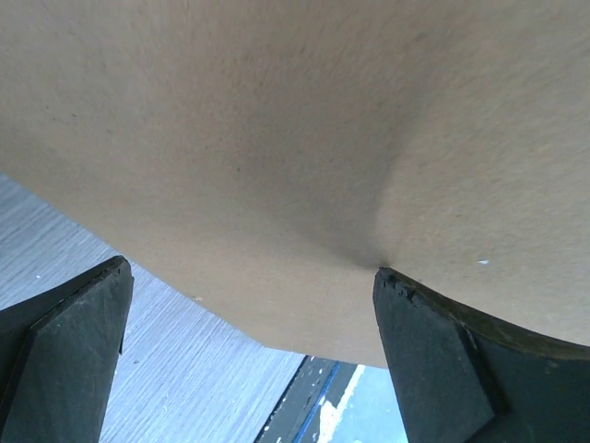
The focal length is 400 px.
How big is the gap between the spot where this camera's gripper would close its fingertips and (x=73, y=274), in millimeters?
117

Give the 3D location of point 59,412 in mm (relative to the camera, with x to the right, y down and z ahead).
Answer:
(-56, 45, 89)

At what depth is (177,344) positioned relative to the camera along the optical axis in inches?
10.59

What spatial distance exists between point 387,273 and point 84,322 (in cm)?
9.4

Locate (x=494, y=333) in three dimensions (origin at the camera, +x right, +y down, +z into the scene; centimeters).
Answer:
(4.1, 2.3, 8.5)

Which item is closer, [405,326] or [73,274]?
[405,326]

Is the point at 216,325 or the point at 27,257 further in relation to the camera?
the point at 216,325

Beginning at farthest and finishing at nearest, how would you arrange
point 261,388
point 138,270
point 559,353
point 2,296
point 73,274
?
point 261,388, point 138,270, point 73,274, point 2,296, point 559,353

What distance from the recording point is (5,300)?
177mm

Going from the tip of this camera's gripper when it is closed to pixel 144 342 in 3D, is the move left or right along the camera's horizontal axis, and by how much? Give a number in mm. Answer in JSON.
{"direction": "left", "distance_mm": 81}

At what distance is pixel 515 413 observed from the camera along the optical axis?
0.070 metres

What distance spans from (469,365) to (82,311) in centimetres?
9.3

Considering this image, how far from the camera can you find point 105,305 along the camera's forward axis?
115 millimetres

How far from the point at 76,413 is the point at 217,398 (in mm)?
230

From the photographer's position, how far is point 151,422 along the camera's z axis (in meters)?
0.257

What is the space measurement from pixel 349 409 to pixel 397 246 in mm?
443

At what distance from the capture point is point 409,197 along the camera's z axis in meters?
0.110

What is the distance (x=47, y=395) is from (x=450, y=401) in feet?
0.295

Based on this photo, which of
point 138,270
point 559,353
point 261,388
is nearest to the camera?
point 559,353

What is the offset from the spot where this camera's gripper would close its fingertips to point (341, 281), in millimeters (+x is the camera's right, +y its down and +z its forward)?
(34, 6, 18)

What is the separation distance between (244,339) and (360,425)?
0.305 metres

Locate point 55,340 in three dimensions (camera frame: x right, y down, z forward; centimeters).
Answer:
(-5.5, 2.7, 8.6)

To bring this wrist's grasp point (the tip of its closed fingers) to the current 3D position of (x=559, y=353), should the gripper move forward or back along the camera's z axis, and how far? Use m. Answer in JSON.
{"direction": "back", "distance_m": 0.081}

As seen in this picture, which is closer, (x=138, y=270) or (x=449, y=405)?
(x=449, y=405)

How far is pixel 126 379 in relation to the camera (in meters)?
0.238

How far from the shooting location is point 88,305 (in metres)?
0.103

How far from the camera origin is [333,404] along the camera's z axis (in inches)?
18.45
